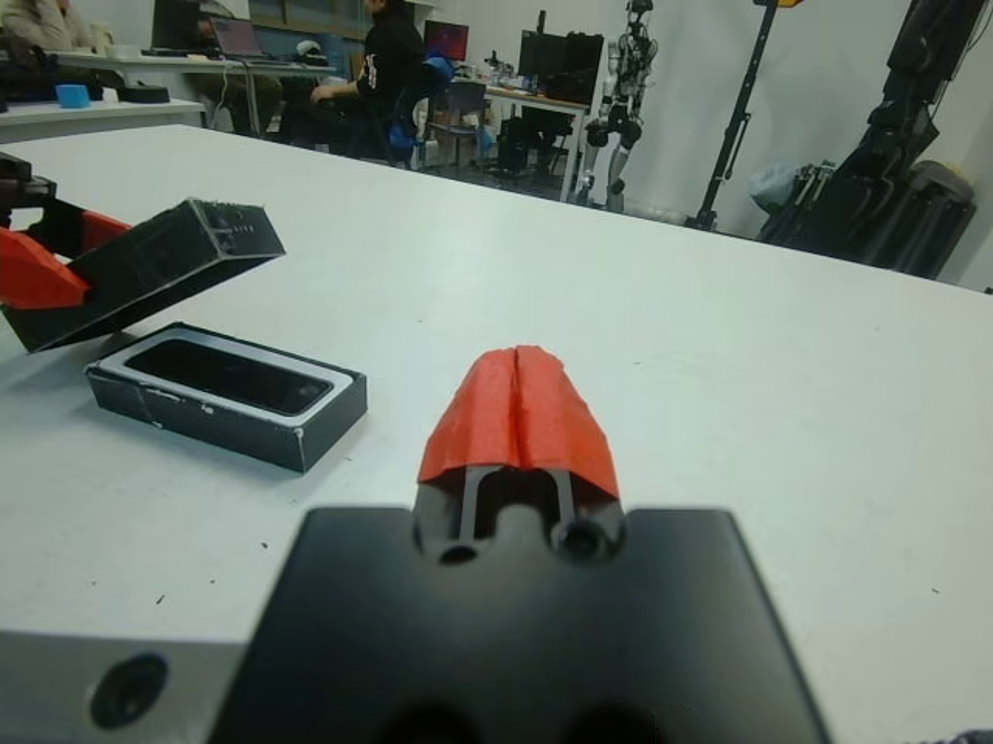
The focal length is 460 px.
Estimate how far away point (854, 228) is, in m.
1.346
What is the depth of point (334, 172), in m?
0.604
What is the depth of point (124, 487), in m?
0.171
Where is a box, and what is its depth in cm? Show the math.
Pixel: (267, 403)
Opposite edges: (104, 358), (349, 428)
Span in pixels = √((349 − 104)² + (428 − 358)²) = 255 px
True span ≈ 10.8 cm
Depth = focal length × true span / span in pixels = 460 × 10.8 / 255 = 19.5 cm
